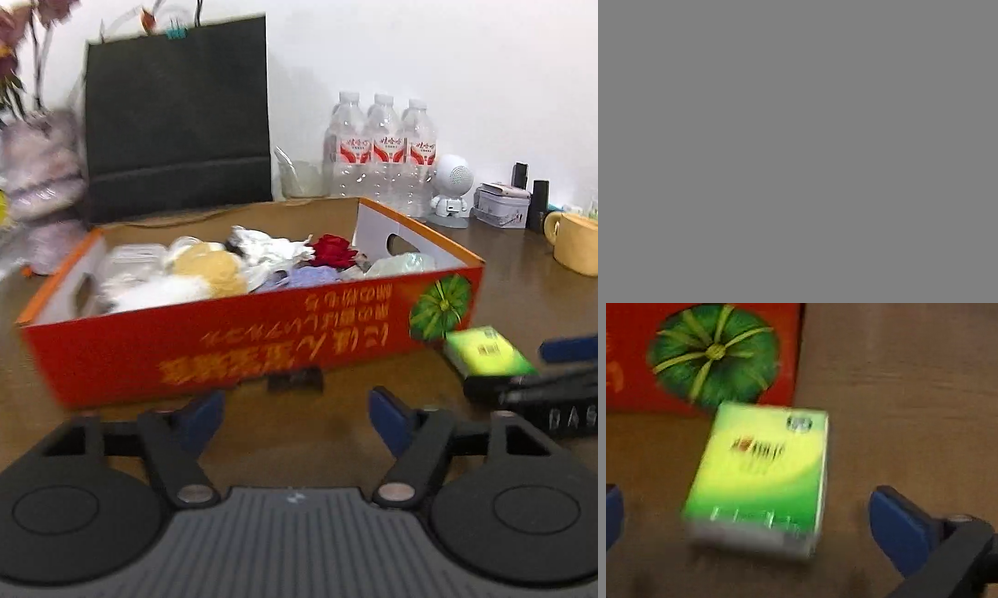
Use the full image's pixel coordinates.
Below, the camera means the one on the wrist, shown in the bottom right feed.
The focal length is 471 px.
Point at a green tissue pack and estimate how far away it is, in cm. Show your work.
Location: (760, 476)
Endpoints: (698, 466), (825, 488)
Size in pixels = √((825 - 698)² + (488 - 466)²) = 129 px
Real size ≈ 4.9 cm
Distance from the camera = focal length × real size / size in pixels = 471 × 4.9 / 129 = 17.9 cm
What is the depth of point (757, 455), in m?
0.183
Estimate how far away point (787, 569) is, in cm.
16.4
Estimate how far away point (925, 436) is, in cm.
21.9
